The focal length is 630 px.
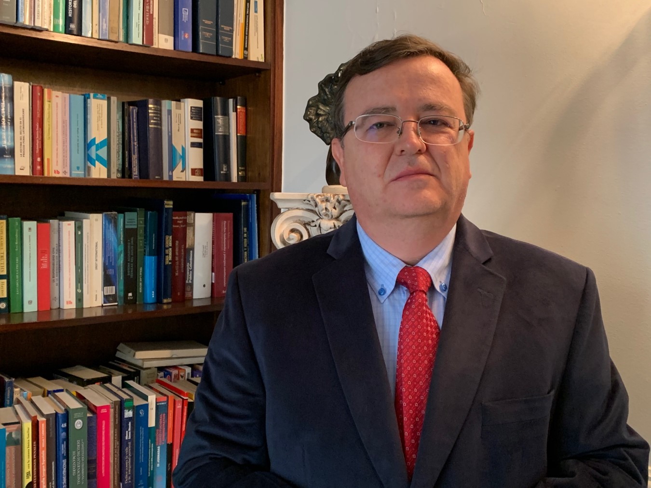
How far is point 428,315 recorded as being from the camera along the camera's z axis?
44.8 inches

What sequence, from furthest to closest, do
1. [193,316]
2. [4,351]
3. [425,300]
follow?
[193,316], [4,351], [425,300]

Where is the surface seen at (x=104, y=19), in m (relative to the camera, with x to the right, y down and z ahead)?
(-0.70, -0.72, 2.01)

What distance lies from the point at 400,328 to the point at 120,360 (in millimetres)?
1533

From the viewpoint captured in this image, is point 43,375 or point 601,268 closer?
point 601,268

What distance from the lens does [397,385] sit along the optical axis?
1108 millimetres

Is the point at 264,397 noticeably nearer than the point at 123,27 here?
Yes

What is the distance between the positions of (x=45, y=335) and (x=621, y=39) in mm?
2034

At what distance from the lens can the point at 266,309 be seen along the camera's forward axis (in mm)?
1189

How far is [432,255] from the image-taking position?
1.20 meters

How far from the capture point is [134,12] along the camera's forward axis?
2.07m

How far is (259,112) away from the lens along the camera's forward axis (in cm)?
242

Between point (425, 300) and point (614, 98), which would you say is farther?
point (614, 98)

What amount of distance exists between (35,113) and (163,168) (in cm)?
45

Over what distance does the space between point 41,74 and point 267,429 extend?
5.48ft

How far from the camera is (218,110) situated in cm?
234

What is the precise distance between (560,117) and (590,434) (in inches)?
33.5

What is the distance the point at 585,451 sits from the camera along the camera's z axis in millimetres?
1104

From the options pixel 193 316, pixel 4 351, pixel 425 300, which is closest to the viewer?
pixel 425 300

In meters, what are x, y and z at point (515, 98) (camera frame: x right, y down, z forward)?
(0.52, -0.40, 1.72)

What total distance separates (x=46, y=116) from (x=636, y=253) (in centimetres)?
173

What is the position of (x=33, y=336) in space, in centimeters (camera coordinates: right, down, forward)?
(-103, 33, 223)

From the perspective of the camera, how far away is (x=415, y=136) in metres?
1.16
